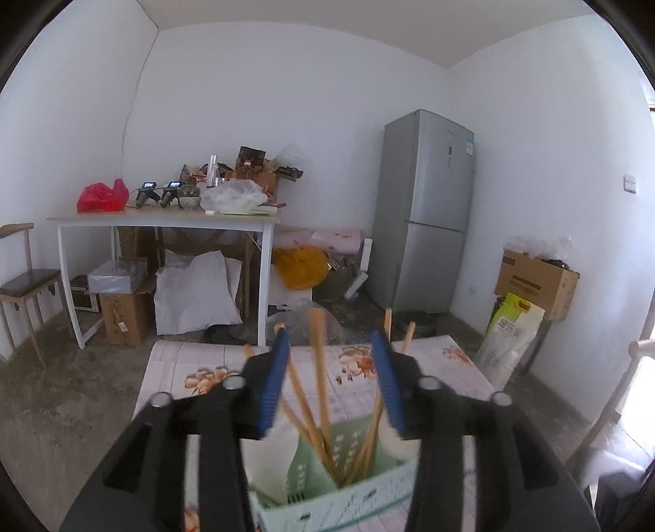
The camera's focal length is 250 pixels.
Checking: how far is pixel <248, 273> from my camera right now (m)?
Roughly 1.54 m
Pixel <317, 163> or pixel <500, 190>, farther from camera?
Pixel <317, 163>
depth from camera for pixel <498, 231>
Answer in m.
Roughly 1.48 m
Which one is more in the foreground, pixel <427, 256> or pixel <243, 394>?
Pixel <243, 394>
